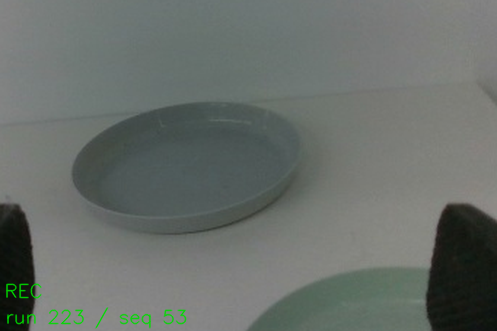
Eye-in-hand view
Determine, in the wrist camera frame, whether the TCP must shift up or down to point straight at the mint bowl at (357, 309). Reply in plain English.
I'd say down.

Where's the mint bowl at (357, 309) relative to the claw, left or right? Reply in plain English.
Right for the mint bowl at (357, 309).

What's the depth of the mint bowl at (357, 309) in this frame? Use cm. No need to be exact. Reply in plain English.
Maybe 38cm.

